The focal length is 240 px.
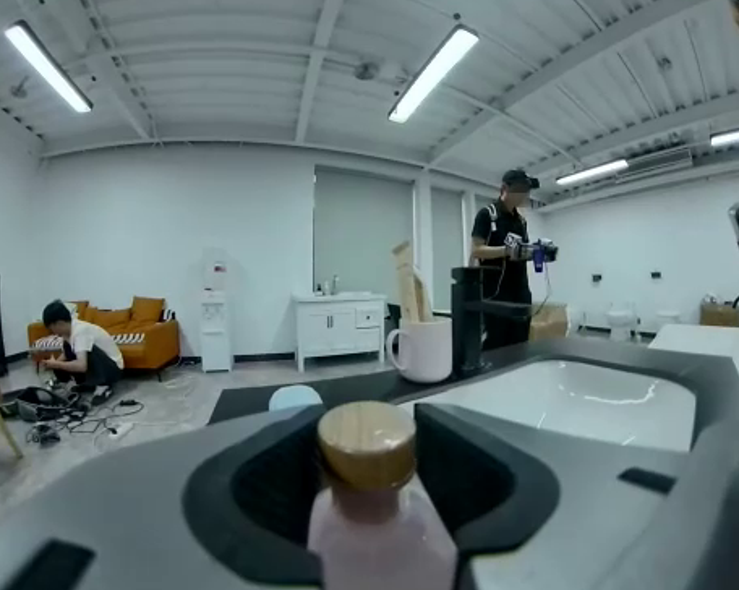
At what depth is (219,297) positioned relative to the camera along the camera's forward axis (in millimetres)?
2243

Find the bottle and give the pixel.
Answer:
[378, 540]

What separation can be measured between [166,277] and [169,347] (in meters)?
0.778

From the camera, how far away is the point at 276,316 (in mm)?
2722

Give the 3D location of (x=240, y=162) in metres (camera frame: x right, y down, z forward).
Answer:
(-1.532, -1.565, 2.496)

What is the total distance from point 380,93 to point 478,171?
223.4 centimetres

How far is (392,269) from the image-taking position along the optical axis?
3.359 meters

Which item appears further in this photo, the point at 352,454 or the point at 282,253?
the point at 282,253

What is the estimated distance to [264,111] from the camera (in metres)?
2.147

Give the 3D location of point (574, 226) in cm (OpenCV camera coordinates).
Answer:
(390.2, -129.7, 375.9)

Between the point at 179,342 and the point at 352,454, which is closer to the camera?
the point at 352,454

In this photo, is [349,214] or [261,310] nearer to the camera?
[261,310]

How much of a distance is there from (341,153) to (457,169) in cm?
176.5

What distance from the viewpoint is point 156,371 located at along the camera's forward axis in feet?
6.109

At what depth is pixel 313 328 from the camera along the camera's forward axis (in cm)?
242.7

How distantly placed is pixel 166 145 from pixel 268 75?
1.613m

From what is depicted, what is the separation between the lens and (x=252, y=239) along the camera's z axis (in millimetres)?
2601

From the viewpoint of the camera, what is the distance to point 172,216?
225.8 centimetres
